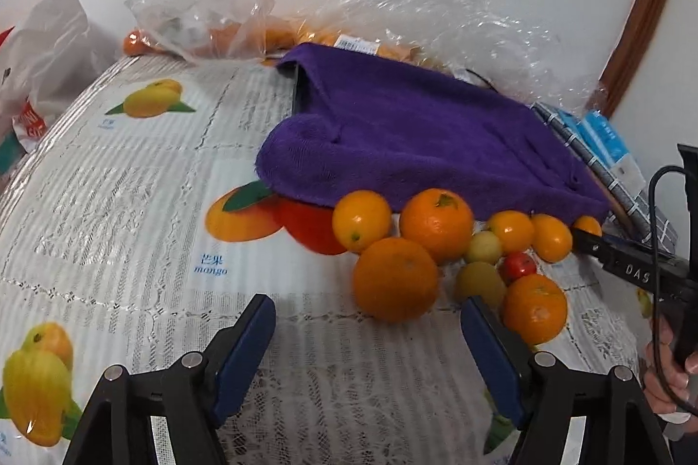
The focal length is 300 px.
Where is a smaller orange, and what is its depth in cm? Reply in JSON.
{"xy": [361, 215], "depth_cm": 14.6}
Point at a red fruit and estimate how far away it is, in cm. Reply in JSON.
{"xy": [518, 265], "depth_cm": 16.7}
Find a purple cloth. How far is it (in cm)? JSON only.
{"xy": [396, 129], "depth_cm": 25.9}
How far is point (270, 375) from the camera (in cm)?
10.5
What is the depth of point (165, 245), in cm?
12.6
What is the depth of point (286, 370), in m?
0.108
